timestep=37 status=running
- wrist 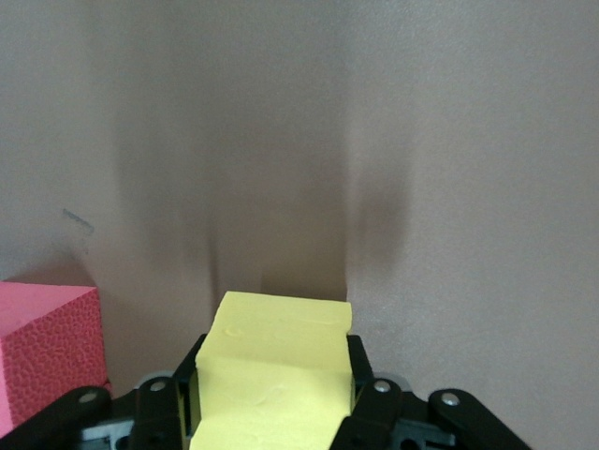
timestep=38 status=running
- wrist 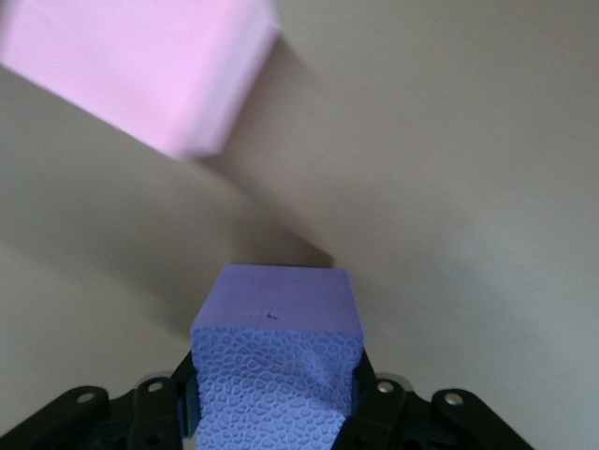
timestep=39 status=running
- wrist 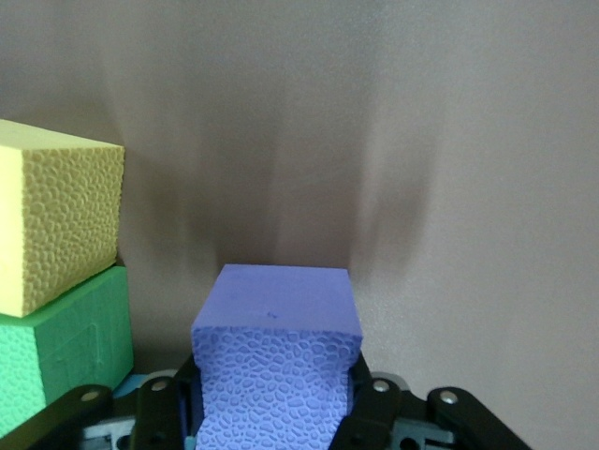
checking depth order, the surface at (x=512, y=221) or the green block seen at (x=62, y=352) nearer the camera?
the green block seen at (x=62, y=352)
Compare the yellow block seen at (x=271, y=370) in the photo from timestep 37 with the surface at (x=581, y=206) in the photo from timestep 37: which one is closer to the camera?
the yellow block seen at (x=271, y=370) in the photo from timestep 37
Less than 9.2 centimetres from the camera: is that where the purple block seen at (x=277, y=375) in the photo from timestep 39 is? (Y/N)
N
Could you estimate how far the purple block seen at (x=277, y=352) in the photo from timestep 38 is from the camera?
11.8 centimetres
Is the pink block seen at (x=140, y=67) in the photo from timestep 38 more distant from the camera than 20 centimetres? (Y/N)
N
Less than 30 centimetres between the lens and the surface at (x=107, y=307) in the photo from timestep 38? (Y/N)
Y
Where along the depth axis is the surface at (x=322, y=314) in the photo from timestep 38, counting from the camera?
12.8 centimetres
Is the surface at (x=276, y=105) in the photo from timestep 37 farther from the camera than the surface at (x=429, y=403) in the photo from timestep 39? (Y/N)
Y
